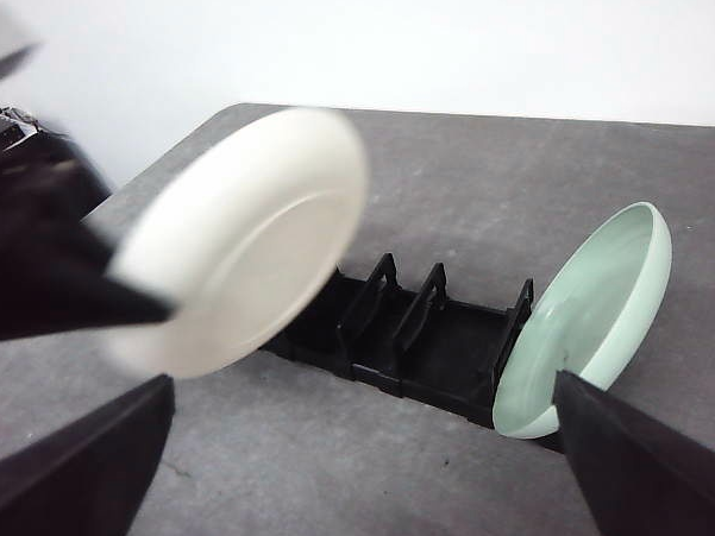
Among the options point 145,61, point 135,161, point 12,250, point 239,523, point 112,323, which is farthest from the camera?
point 135,161

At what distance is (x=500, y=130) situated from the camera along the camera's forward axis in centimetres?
77.7

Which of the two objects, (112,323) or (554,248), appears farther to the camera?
(554,248)

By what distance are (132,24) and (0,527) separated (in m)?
1.262

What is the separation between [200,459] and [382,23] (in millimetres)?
646

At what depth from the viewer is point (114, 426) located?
8.8 centimetres

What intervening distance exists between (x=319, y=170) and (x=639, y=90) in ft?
1.746

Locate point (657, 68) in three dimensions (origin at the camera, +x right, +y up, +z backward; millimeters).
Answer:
(360, 240, -641)

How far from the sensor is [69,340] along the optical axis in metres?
0.709

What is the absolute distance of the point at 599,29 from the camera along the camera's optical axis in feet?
2.118

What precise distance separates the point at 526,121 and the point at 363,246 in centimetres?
31.5

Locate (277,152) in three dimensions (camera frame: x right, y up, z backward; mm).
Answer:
(-47, 68, -318)

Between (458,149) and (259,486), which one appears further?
(458,149)

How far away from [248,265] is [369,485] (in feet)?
0.752

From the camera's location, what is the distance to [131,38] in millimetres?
1160

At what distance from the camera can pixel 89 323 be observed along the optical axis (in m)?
0.287

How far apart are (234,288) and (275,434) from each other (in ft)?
0.732

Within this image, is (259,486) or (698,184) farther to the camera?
(698,184)

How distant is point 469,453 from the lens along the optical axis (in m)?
0.449

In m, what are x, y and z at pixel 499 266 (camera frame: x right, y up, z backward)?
(0.156, 0.001, -0.589)

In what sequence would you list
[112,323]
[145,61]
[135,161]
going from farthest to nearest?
[135,161], [145,61], [112,323]

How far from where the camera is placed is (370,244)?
0.678m

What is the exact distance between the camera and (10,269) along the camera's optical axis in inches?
10.08
